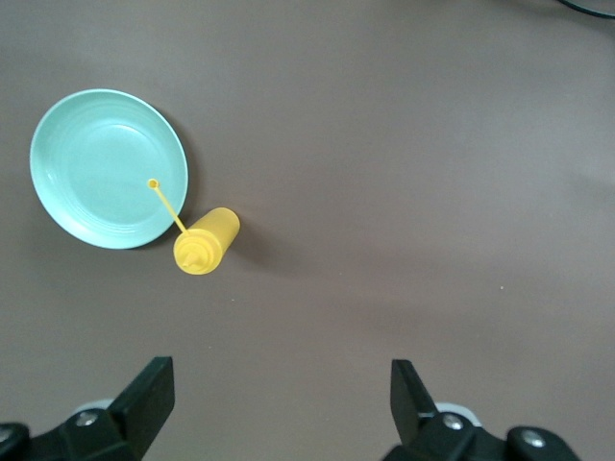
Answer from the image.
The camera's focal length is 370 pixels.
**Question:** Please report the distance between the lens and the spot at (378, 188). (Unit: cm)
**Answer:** Maybe 49.3cm.

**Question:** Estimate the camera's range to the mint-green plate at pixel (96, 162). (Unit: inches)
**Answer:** 19.0in.

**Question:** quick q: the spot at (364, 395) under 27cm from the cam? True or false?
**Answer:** false

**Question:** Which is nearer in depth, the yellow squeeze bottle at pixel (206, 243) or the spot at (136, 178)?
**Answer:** The yellow squeeze bottle at pixel (206, 243) is the nearer one.

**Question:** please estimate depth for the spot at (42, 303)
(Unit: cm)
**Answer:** Approximately 53.0cm.

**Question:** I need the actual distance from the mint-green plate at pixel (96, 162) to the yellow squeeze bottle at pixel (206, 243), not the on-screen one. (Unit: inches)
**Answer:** ~9.4in

